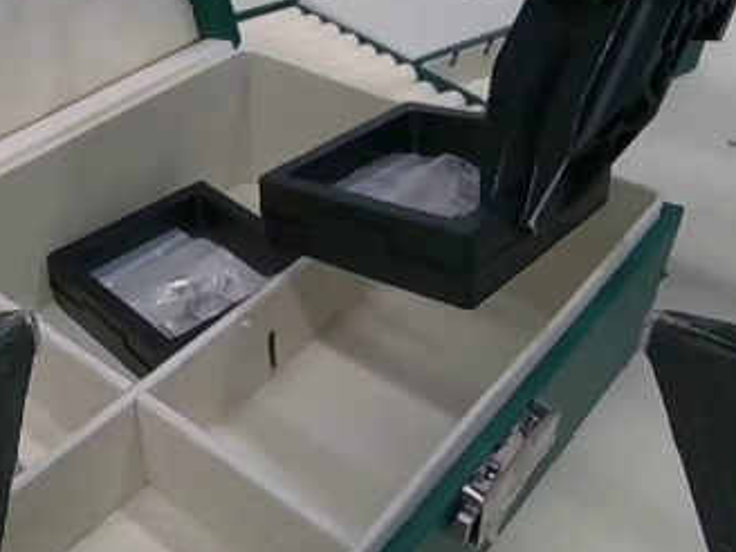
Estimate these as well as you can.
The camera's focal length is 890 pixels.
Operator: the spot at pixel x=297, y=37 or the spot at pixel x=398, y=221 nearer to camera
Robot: The spot at pixel x=398, y=221.
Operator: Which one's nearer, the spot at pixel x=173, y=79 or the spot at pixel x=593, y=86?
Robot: The spot at pixel x=593, y=86.
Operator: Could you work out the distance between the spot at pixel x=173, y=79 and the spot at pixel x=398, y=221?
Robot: 13.4 centimetres.
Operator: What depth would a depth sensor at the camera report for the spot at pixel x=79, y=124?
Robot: 27.8 centimetres.
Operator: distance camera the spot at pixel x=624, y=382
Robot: 28.4 centimetres.
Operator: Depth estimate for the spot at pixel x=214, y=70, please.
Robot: 31.6 centimetres.
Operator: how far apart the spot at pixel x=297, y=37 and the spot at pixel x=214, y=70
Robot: 17.9 centimetres.
